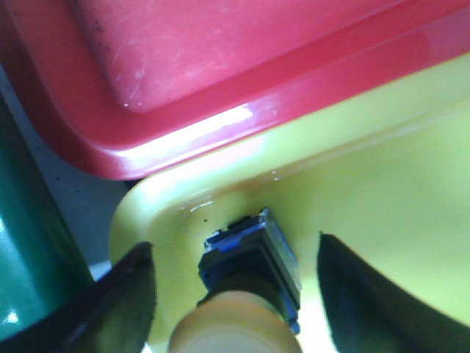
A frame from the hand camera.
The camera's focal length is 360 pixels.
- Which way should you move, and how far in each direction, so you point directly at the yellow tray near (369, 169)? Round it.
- 5 centimeters to the right, 2 centimeters up
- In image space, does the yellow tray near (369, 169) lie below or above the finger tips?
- above
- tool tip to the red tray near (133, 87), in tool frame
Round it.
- 4 centimeters to the left, 5 centimeters up, 6 centimeters forward
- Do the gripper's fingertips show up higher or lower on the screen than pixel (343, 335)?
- higher
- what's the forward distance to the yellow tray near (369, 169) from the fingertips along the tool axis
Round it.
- about 4 centimeters
